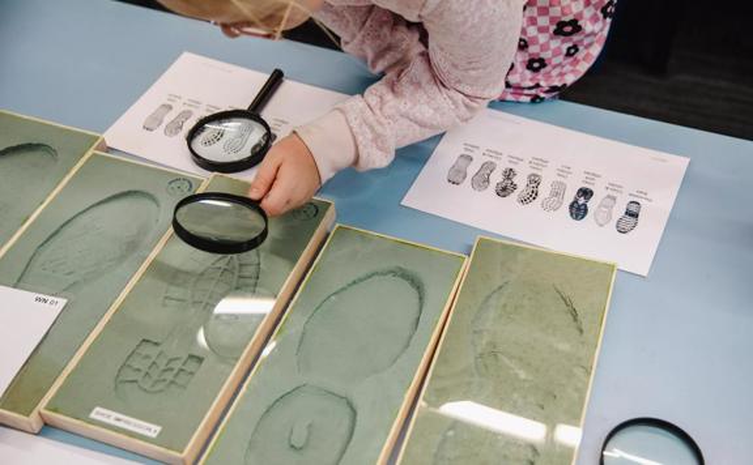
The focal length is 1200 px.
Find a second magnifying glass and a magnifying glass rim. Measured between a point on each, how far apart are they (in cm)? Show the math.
Second magnifying glass: at (234, 135), depth ≈ 133.1 cm
Magnifying glass rim: at (218, 242), depth ≈ 114.5 cm
Offset across the image ≈ 11.7 cm
Depth offset = 133.1 - 114.5 = 18.6 cm
Distance = √(offset across the image² + depth offset²) = √(11.7² + 18.6²) = 22.0 cm
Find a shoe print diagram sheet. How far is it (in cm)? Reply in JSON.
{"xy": [552, 188], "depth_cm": 126.8}
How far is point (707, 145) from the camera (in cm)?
131.6
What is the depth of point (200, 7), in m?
1.052
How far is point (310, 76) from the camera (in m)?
1.428
